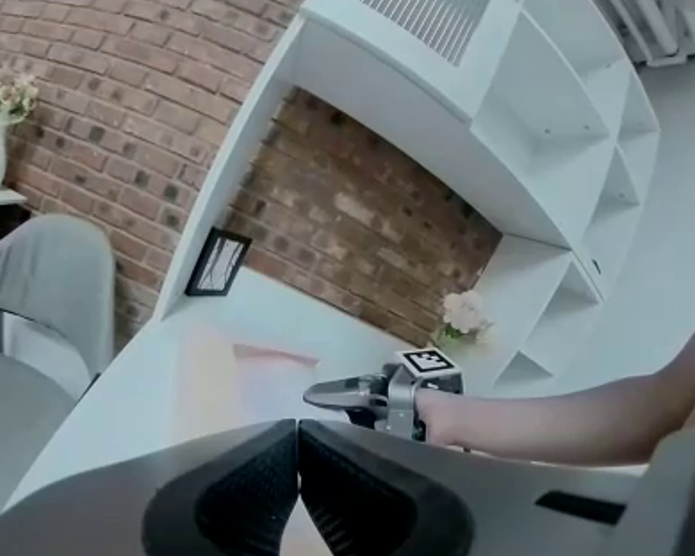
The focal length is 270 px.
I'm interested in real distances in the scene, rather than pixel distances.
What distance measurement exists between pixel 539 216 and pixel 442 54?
15.00 inches

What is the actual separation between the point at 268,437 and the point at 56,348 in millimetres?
758

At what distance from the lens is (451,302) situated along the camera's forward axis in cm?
65.9

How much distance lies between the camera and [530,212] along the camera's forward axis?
0.551m

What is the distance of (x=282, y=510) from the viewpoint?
0.281 ft

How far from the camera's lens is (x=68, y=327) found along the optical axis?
1.393 feet

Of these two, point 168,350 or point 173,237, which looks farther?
point 173,237

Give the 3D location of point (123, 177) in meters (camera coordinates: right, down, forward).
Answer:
(-0.558, -0.270, 0.521)

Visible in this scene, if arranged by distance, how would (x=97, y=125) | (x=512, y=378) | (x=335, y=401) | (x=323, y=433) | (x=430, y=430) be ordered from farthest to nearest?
(x=512, y=378) > (x=97, y=125) > (x=335, y=401) > (x=430, y=430) > (x=323, y=433)

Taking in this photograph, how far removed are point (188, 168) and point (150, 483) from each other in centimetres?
70.6

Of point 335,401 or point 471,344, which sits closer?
point 335,401

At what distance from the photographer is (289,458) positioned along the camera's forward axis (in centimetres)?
9.1

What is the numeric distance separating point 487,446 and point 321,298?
57.9 cm

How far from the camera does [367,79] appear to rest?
40.4 cm

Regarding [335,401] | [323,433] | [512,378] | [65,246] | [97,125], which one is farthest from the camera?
[512,378]

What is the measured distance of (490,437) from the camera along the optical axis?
246 mm

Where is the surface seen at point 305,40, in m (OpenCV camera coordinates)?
(-0.051, -0.383, 0.350)

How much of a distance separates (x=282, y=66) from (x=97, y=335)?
62.0 centimetres

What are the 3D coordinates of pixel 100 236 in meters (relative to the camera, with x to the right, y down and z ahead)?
(-0.552, -0.104, 0.452)

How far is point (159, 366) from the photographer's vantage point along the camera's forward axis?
0.915 feet

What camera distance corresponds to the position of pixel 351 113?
568mm

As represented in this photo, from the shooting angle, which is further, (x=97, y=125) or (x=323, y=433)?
(x=97, y=125)

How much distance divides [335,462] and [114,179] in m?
0.798
